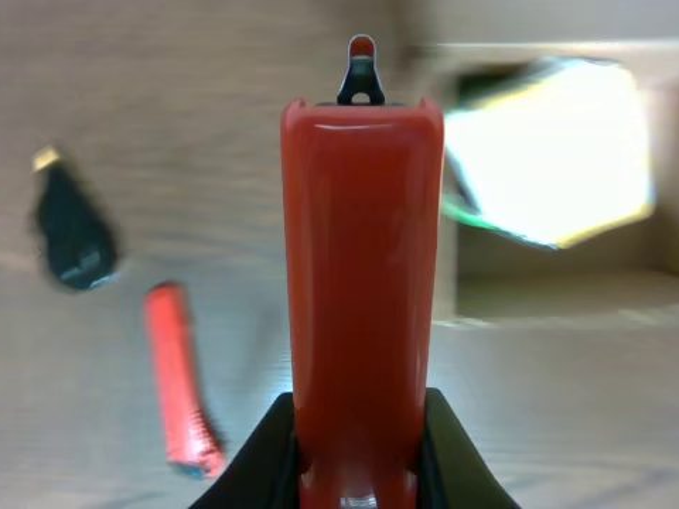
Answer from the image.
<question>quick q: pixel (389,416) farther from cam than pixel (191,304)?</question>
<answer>no</answer>
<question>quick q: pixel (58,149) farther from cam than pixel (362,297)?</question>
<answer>yes</answer>
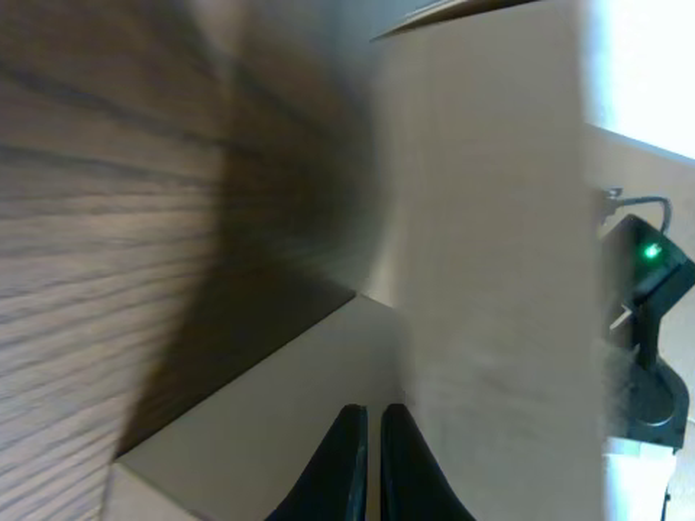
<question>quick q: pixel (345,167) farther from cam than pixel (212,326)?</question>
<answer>yes</answer>
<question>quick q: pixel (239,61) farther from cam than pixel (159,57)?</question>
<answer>yes</answer>
